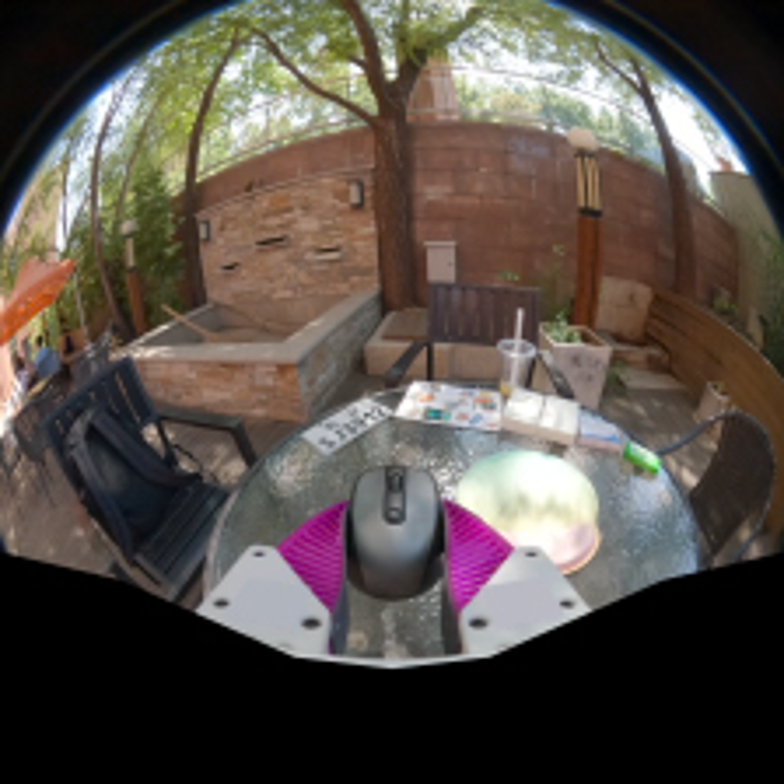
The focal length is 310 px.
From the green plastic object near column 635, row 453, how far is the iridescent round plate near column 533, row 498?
248mm
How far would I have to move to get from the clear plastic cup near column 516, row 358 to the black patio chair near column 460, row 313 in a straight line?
705mm
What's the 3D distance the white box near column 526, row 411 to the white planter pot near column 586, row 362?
1364mm
